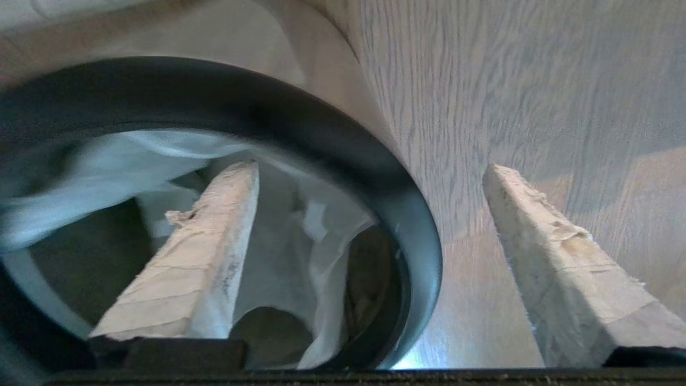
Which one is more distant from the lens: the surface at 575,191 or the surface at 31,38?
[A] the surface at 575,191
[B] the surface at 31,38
A
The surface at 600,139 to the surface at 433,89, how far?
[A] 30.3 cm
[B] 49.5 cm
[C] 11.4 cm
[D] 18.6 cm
A
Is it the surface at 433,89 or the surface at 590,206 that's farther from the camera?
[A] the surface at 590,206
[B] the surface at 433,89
A
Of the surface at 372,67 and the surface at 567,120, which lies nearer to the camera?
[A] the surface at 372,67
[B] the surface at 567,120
A
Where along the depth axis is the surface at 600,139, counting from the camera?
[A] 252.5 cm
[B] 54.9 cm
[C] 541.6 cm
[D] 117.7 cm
B
